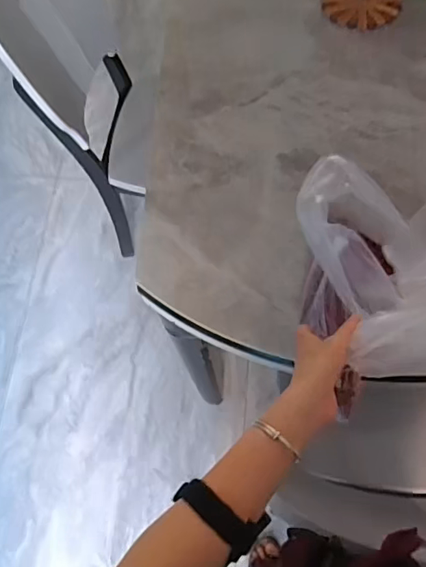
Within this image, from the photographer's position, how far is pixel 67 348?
1.55 m

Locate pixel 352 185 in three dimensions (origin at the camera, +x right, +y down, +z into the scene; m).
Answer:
(0.163, -0.113, 0.582)

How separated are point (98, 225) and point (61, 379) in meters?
0.54

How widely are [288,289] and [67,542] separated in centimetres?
106.7

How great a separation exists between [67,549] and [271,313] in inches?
41.02

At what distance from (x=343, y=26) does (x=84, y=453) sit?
1.25m

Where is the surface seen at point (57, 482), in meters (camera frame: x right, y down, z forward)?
(-0.445, 0.574, 1.403)

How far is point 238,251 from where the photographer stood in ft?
2.69

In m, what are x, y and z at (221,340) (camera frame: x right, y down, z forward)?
(0.013, 0.092, 0.773)

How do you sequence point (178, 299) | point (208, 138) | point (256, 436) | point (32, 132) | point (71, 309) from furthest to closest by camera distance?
point (32, 132), point (71, 309), point (208, 138), point (178, 299), point (256, 436)

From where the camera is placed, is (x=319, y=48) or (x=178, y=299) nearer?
(x=178, y=299)

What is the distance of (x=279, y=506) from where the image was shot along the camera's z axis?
0.56 m

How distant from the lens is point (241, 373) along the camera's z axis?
145.9cm

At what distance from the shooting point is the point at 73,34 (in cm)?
126.0

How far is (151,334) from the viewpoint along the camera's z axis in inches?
60.48

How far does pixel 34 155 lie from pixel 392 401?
1.56 meters

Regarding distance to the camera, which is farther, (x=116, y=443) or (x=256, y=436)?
(x=116, y=443)

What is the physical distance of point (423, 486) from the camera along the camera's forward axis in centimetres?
94.9

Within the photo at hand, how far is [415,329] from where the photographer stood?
437mm

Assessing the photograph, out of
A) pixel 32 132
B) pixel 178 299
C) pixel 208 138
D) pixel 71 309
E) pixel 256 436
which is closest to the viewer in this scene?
pixel 256 436

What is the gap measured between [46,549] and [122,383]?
49.9 centimetres

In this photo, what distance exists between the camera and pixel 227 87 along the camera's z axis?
988 mm

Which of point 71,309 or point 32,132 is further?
point 32,132
